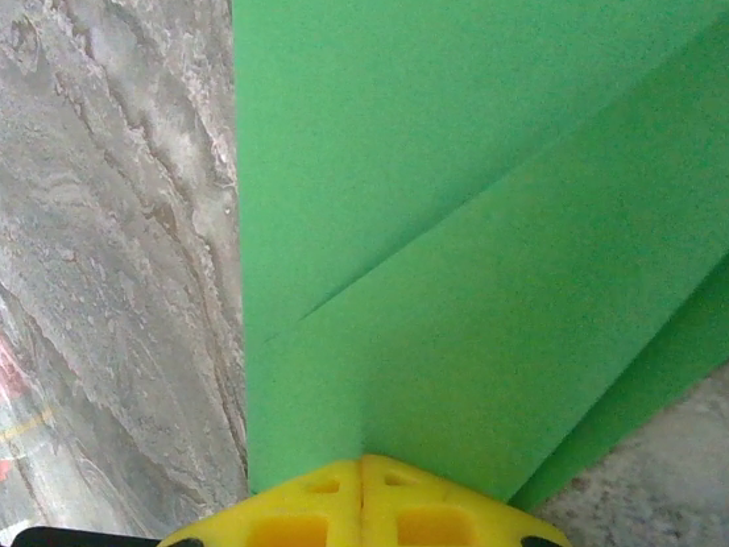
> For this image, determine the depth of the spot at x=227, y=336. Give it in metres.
about 0.116m
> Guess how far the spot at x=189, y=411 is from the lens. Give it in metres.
about 0.136m
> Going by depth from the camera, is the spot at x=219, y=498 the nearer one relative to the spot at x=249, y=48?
no
